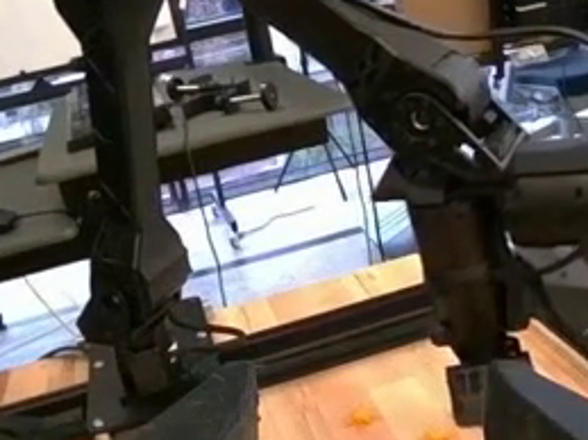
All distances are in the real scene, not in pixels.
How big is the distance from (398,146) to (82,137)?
75.4 centimetres

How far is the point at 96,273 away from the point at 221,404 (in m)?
0.552

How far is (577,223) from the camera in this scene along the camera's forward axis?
0.430m

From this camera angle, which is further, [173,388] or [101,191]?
[173,388]

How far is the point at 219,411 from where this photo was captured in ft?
0.275

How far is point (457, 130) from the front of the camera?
436 mm

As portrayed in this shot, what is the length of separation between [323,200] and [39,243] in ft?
8.450

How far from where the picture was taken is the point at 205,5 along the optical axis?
333.6 cm

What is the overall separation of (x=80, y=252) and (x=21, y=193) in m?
0.243

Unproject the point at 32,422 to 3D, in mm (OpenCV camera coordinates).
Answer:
(-237, 185, 662)

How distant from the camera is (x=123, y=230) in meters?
0.597

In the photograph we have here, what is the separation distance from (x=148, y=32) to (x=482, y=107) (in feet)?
0.785

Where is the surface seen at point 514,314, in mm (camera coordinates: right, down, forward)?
(148, 63, 488)

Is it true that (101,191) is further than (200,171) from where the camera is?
No

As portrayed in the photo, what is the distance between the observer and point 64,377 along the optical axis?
0.751m

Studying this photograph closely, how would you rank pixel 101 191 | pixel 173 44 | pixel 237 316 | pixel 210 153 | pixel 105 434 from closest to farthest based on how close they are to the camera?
1. pixel 101 191
2. pixel 105 434
3. pixel 237 316
4. pixel 210 153
5. pixel 173 44

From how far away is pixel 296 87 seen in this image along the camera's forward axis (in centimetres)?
119.9

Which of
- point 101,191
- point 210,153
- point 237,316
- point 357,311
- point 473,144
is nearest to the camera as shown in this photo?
point 473,144

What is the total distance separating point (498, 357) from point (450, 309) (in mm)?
48

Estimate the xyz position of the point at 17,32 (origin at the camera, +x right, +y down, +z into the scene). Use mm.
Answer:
(-1105, -745, 3004)

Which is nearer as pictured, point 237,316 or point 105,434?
point 105,434

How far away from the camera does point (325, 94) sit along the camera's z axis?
115.5 cm

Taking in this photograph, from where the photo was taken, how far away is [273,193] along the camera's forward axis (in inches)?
144.84
